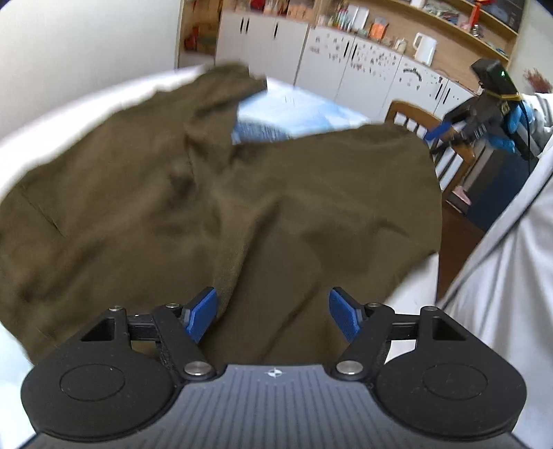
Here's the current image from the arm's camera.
**What is the distance between the camera and point x=56, y=243?**
18.8 centimeters

**Point x=283, y=50 is it farther from camera than point x=200, y=127? True or false?**
true

**Need depth of point x=364, y=354 from the camera.**
6.7 centimeters

